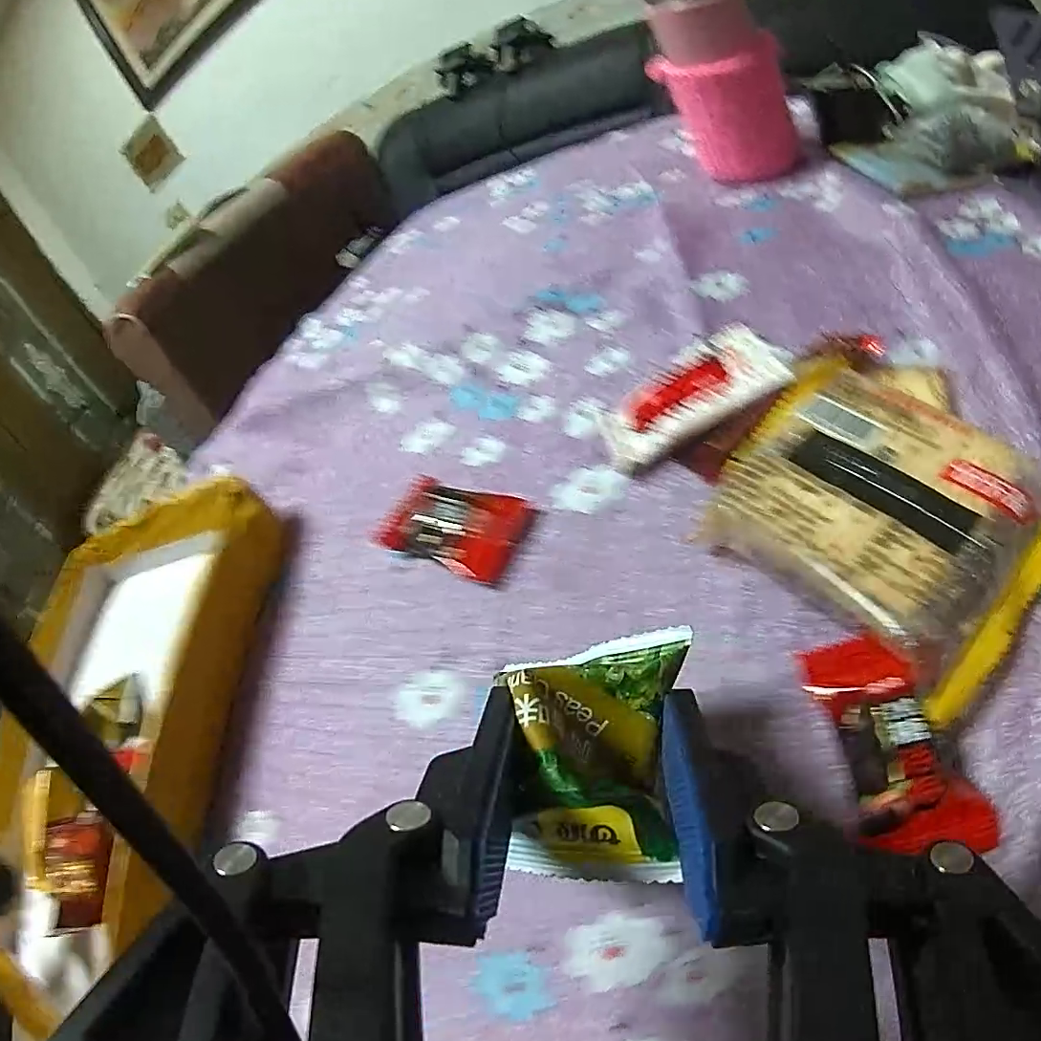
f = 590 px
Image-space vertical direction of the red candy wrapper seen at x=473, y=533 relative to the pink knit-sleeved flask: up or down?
down
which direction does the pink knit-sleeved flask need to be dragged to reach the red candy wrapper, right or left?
left
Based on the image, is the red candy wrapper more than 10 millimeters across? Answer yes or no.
yes
